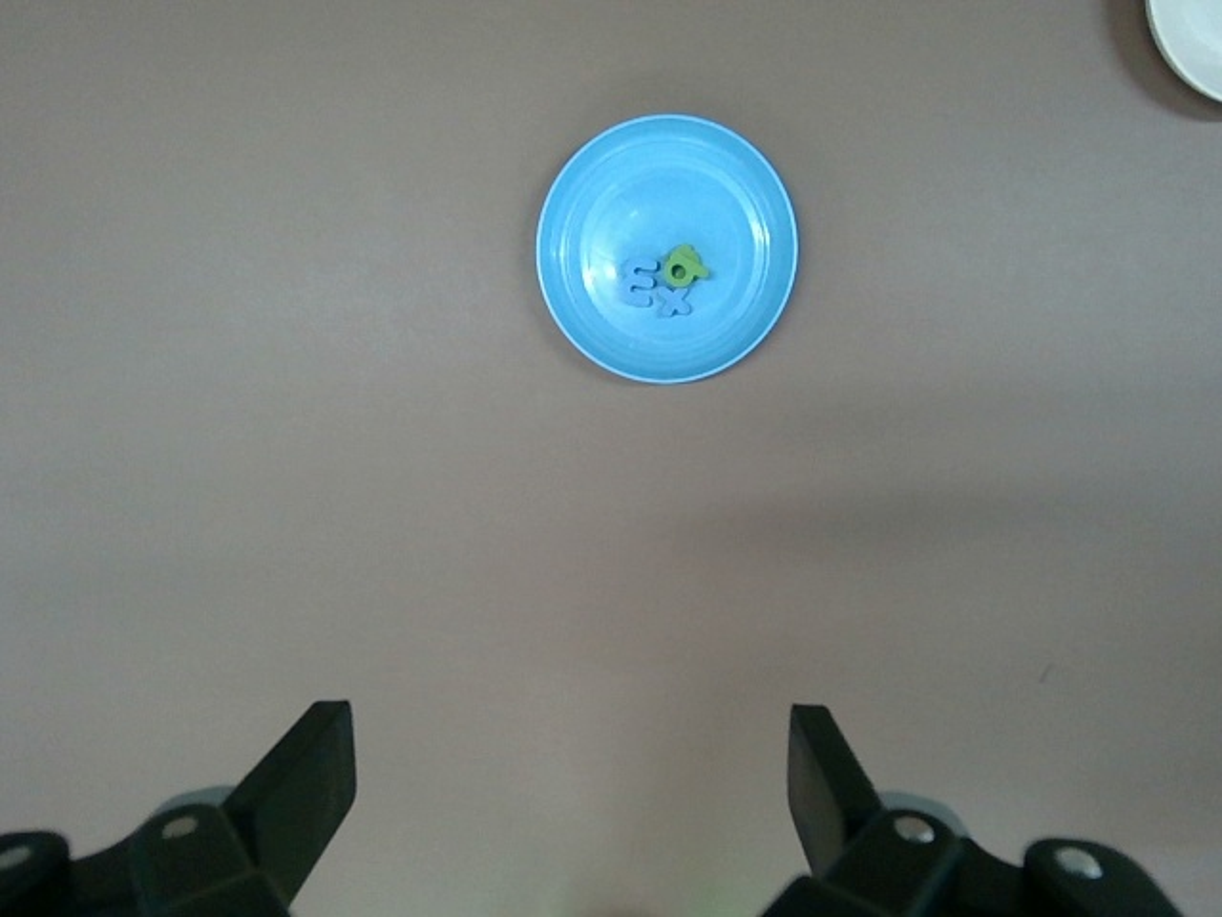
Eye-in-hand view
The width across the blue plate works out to 199 mm.
